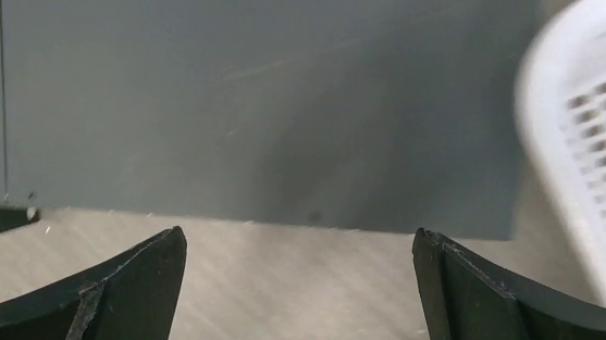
[request] What's the approach distance from the fingertips to the white perforated basket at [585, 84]?
A) 12 cm
B) 6 cm
C) 22 cm
D) 42 cm
[reply] A
[request] Can you confirm the white perforated basket lies to the right of the end effector?
A) No
B) Yes
[reply] B
